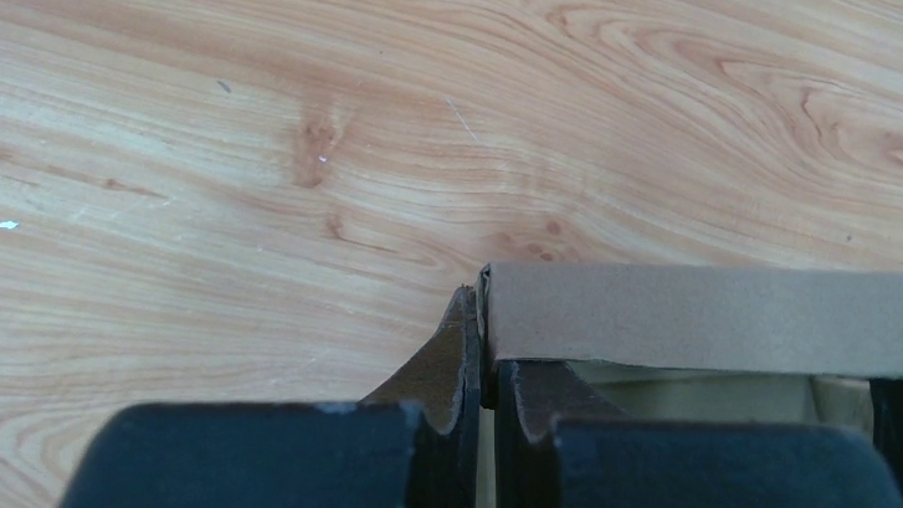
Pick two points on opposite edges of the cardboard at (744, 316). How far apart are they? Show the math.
Physical span ≈ 1.9 cm
Opposite edges: (743, 372), (746, 269)
Span in pixels = √((746 - 743)² + (372 - 269)²) = 103 px
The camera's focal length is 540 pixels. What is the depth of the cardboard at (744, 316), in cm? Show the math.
Distance = focal length · physical span / span in pixels = 540 · 1.9 / 103 = 10.0 cm
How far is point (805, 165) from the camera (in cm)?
22.3
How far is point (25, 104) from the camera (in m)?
0.184
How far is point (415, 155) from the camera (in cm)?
19.9
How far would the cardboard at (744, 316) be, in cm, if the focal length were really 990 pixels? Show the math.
Distance = focal length · physical span / span in pixels = 990 · 1.9 / 103 = 18.3 cm
